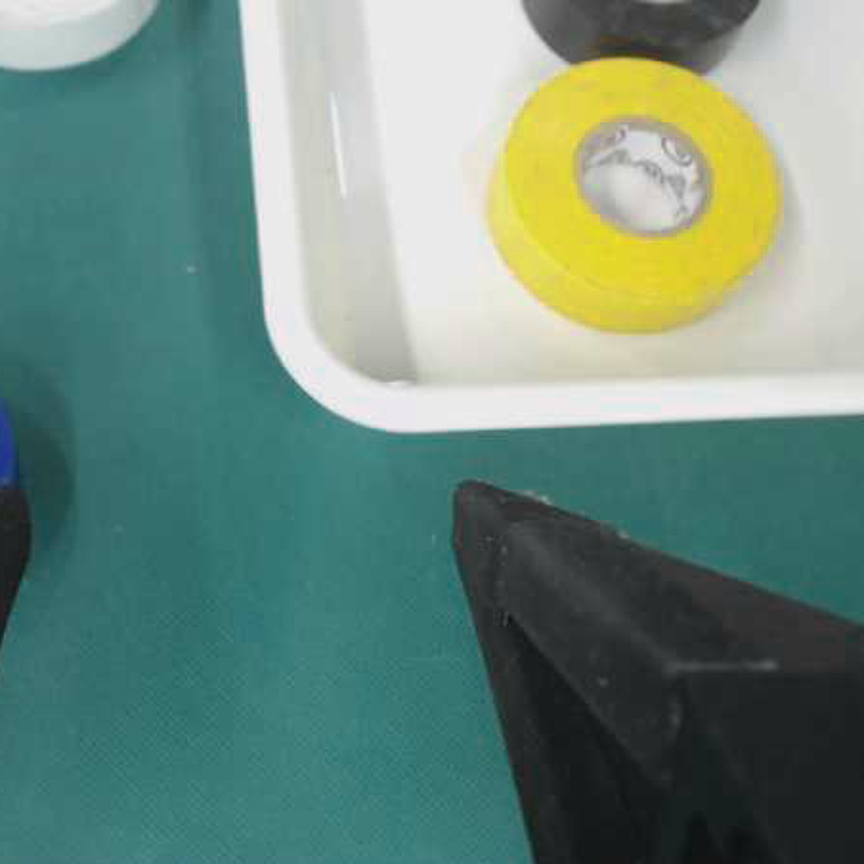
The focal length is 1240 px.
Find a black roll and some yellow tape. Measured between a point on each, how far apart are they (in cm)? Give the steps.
Black roll: pixel (691, 33), depth ≈ 34.5 cm
Yellow tape: pixel (614, 278), depth ≈ 31.6 cm
Gap in the image plane ≈ 7.9 cm
Depth gap = 34.5 - 31.6 = 2.9 cm
Total distance = √(gap in the image plane² + depth gap²) = √(7.9² + 2.9²) = 8.4 cm
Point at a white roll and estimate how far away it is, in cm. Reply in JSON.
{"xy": [6, 33], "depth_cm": 33.9}
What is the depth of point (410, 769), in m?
0.287
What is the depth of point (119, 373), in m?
0.319
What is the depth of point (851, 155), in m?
0.359
